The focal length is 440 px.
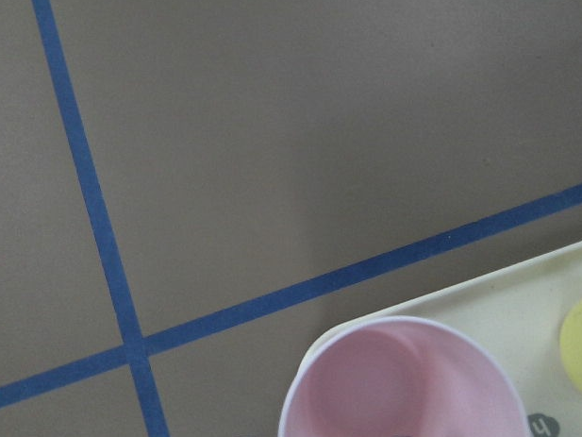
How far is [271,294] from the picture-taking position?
0.733 ft

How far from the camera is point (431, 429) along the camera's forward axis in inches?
8.10

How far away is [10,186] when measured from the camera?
23.6 cm

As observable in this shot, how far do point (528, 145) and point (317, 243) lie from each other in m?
0.13

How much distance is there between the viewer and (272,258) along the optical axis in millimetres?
227

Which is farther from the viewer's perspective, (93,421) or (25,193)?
(25,193)

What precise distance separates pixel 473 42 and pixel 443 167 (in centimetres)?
7.6

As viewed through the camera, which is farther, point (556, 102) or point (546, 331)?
point (556, 102)

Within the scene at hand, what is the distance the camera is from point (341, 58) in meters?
0.25

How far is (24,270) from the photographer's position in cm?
22.8

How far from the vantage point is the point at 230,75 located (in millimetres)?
246

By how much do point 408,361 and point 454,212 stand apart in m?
0.08

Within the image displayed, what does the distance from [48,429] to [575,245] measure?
276mm

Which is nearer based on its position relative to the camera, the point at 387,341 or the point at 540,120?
the point at 387,341

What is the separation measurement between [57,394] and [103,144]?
0.426 ft

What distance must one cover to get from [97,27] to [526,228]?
0.26 m

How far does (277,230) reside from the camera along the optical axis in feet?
0.75

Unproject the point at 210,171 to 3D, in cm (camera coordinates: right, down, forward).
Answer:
(-4.3, -2.5, 23.6)

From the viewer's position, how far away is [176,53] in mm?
249

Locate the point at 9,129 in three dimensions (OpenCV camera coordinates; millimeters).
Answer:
(-155, -49, 242)

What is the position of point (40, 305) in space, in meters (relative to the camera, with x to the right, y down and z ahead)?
(-0.129, 0.045, 0.224)
